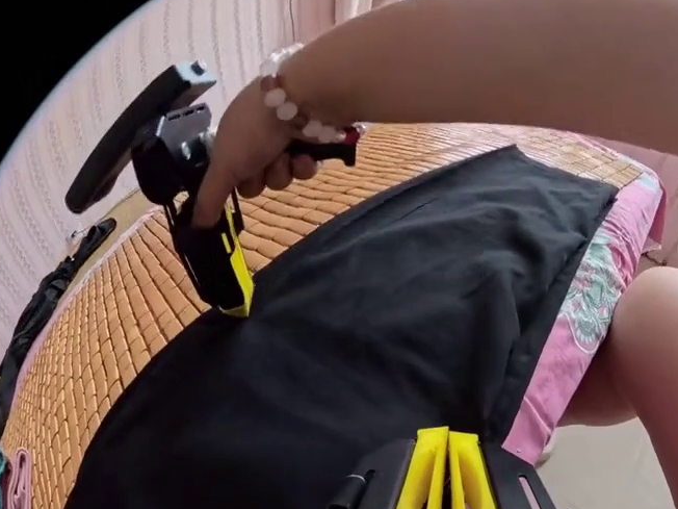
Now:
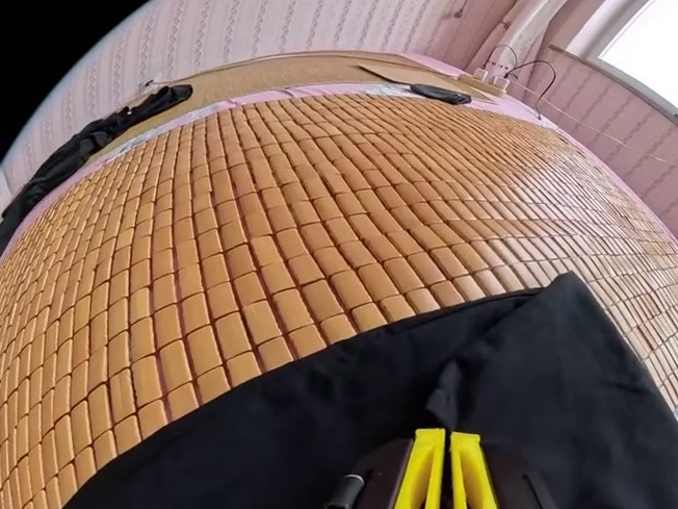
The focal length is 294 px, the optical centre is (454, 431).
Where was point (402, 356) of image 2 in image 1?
[282, 267]
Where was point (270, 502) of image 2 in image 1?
[208, 368]
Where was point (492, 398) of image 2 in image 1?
[351, 261]
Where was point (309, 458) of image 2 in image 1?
[230, 337]
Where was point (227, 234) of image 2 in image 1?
[176, 276]
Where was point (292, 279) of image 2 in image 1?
hidden
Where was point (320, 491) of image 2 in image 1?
[237, 350]
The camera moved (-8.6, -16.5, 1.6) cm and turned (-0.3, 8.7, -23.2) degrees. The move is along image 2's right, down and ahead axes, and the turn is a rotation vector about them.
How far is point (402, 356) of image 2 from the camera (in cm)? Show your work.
Match in image 1: (282, 267)
Lens distortion: too large to triangulate
Depth ~ 18.5 cm
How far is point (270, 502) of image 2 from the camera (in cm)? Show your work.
Match in image 1: (208, 368)
Lens distortion: too large to triangulate
Depth ~ 13.5 cm
